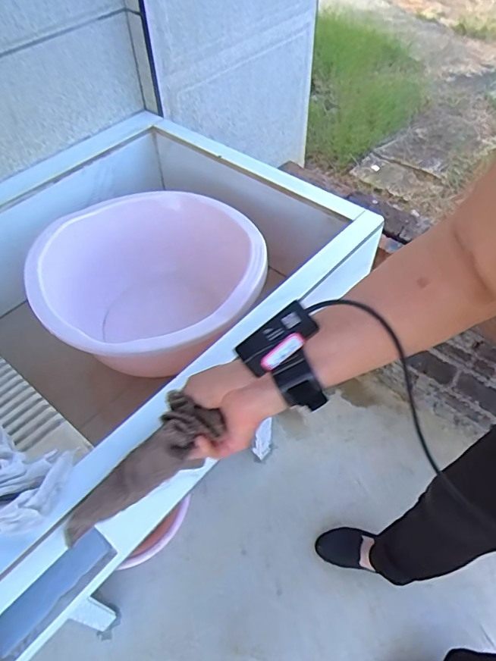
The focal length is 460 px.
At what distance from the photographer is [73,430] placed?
20.44 inches

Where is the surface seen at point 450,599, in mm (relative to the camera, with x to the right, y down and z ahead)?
(470, 623, 1071)

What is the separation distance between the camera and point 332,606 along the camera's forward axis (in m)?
1.066

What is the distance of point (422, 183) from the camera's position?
8.242 ft

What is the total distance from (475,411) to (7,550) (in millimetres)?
1134

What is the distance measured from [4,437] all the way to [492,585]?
44.59 inches

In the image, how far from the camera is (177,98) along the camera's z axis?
0.926 metres

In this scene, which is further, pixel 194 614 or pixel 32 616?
pixel 194 614

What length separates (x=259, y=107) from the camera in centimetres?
111.7

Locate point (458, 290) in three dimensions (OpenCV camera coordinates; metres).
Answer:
(0.169, -0.032, 0.371)

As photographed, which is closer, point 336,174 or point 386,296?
point 386,296

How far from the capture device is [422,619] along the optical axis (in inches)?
41.26

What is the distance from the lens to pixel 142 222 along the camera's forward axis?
0.822 metres

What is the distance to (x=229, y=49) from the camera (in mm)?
965

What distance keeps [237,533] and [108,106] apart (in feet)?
3.256

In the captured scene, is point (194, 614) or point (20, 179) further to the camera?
point (194, 614)

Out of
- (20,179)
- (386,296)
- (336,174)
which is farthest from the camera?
(336,174)

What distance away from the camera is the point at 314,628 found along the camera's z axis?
1036 millimetres

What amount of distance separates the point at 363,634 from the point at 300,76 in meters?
1.339

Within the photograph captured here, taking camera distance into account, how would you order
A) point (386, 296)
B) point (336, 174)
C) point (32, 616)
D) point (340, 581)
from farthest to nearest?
point (336, 174), point (340, 581), point (32, 616), point (386, 296)

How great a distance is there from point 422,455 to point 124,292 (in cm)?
93.8

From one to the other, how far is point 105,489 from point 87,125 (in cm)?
70.7

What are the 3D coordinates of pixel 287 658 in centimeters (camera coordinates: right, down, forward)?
(8.5, 71.2, 100.3)
